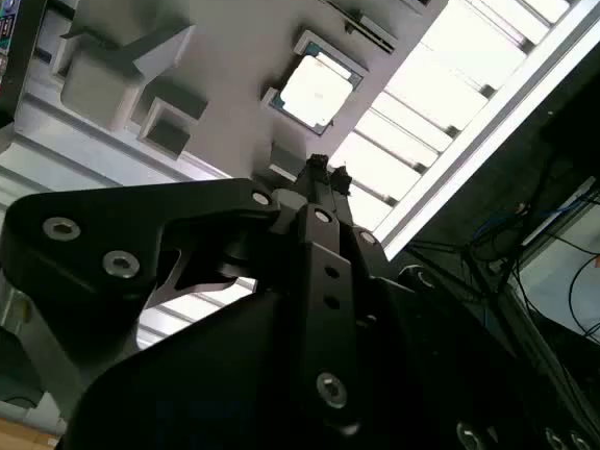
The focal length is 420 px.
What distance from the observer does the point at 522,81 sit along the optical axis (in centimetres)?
32.2

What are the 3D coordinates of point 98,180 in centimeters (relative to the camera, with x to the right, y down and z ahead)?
(-18.3, -4.0, 36.7)

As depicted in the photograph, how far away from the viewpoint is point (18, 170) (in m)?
0.36

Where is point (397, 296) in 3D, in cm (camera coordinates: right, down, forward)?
(2.3, 1.7, 9.8)

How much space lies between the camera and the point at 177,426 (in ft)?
0.18

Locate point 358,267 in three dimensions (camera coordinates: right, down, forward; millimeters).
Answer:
(16, 12, 115)

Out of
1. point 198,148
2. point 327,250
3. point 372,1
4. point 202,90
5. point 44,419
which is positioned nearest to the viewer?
point 327,250

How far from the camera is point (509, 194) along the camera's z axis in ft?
4.43

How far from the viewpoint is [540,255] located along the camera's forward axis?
130.2 cm

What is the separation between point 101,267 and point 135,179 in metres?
0.32

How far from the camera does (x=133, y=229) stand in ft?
0.27

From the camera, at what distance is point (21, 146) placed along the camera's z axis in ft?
1.14

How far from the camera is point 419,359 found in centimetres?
8.0

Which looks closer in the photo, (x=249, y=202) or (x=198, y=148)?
(x=249, y=202)

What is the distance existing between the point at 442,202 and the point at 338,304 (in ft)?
1.06

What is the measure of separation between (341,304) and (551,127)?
4.523 feet

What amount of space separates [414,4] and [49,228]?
0.875 feet

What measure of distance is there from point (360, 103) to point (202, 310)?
27.7cm

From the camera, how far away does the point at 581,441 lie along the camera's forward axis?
8.3 centimetres

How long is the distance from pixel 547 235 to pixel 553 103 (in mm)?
388

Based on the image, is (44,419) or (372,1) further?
(44,419)

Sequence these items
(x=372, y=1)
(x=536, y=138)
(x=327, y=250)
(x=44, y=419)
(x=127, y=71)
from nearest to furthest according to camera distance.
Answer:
(x=327, y=250)
(x=127, y=71)
(x=372, y=1)
(x=44, y=419)
(x=536, y=138)

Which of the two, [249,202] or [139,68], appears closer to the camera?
[249,202]
